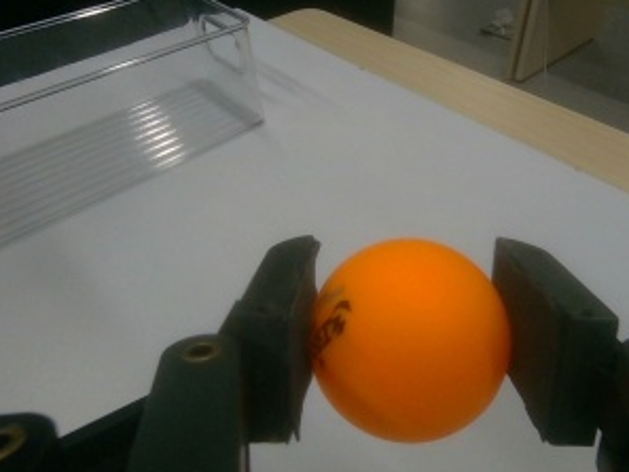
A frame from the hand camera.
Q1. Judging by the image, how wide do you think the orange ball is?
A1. Approx. 3.6 cm

